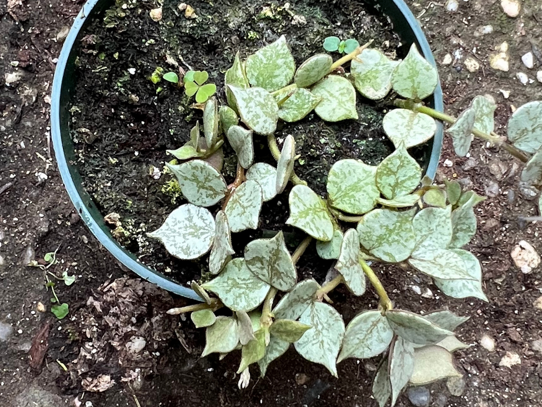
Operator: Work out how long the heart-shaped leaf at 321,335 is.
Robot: Roughly 2.9 centimeters.
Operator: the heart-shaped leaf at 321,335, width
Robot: Roughly 1.9 centimeters.
